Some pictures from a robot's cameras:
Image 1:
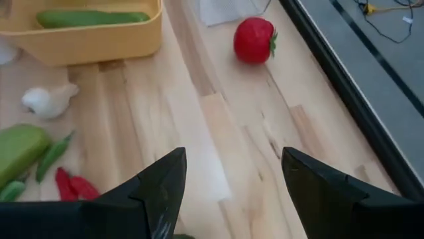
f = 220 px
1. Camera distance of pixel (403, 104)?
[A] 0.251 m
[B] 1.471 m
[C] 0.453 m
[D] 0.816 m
[B]
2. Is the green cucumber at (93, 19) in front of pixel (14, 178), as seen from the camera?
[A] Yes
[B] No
[B]
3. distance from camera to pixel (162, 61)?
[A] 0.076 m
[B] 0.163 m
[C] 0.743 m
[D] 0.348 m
[D]
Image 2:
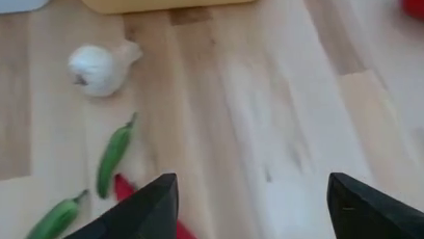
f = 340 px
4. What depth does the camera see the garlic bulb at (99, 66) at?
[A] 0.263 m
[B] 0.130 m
[A]
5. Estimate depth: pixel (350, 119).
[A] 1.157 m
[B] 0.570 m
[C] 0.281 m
[C]
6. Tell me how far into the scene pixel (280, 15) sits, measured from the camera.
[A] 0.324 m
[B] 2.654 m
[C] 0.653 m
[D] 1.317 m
[A]
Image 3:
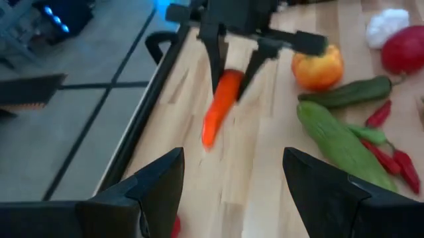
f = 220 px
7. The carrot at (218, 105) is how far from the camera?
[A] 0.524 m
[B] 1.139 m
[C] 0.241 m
[C]
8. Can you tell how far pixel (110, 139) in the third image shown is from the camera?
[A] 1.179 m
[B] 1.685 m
[B]
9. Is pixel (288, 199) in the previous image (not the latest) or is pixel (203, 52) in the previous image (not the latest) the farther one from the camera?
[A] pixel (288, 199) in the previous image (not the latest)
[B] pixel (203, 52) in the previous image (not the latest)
[B]
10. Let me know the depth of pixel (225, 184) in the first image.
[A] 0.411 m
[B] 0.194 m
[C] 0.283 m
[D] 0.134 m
[C]
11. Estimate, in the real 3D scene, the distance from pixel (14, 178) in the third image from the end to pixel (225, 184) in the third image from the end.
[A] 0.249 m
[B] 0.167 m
[A]
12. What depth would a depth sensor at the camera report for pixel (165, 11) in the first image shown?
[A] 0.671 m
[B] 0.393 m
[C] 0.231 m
[B]
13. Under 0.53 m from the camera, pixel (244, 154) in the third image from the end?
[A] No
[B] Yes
[B]
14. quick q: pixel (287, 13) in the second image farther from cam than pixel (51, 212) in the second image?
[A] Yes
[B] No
[A]
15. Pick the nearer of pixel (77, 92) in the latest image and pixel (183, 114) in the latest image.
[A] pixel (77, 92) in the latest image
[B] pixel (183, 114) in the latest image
[B]
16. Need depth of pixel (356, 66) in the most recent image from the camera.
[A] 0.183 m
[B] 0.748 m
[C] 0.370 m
[C]
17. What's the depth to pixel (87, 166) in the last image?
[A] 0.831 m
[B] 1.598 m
[B]
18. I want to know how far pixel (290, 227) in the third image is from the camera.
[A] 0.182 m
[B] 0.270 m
[B]
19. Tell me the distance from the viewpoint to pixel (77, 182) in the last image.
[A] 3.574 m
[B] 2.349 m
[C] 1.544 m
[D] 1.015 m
[C]
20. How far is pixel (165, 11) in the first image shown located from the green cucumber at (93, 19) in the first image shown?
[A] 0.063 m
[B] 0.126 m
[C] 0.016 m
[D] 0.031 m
[B]
